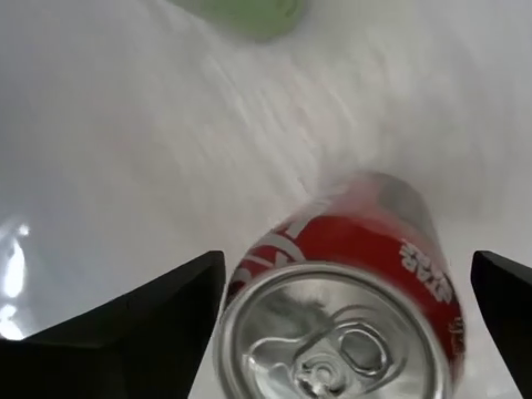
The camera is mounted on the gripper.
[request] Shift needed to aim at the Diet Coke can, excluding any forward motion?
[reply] 3 mm to the left, 2 mm down
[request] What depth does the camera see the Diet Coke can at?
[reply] Around 86 mm
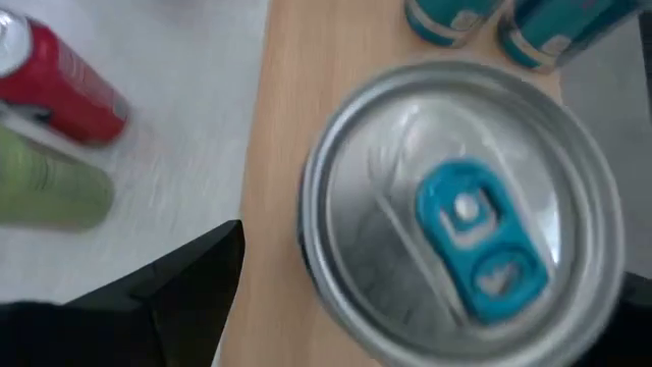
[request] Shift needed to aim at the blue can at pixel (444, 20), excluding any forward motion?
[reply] 59 mm to the right, 77 mm up
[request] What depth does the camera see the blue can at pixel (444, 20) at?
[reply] Around 191 mm
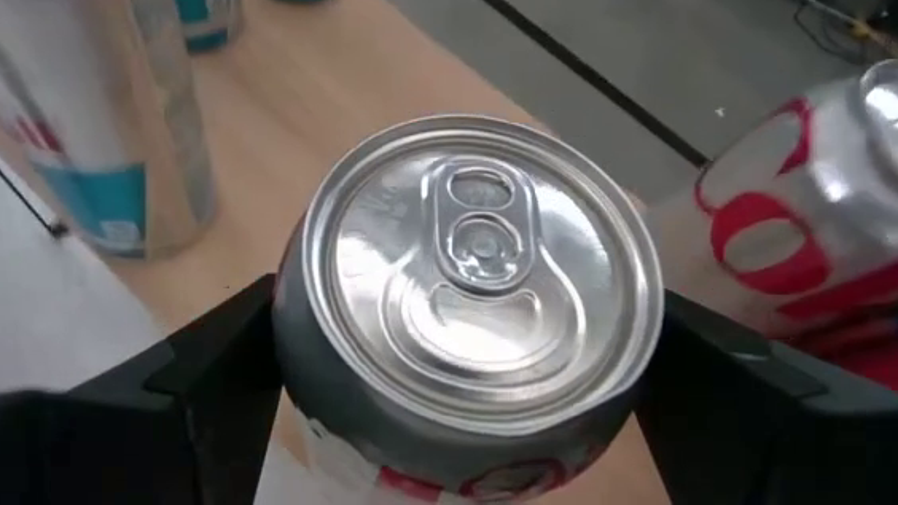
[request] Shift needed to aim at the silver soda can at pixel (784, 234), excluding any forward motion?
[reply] 96 mm to the right, 1 mm up
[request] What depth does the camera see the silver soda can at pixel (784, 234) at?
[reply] Around 144 mm
